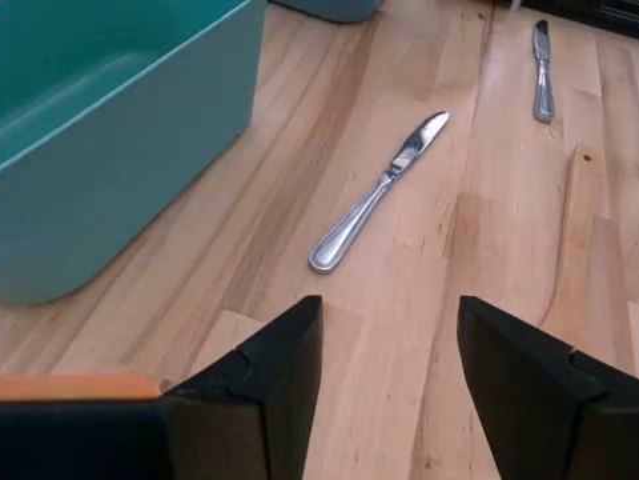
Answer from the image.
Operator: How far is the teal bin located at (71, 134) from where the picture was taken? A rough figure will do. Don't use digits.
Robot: nineteen centimetres
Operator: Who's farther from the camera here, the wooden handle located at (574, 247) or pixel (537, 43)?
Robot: pixel (537, 43)
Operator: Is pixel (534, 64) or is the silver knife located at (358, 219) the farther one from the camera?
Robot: pixel (534, 64)
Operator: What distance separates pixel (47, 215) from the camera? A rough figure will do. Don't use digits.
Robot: twenty-one centimetres
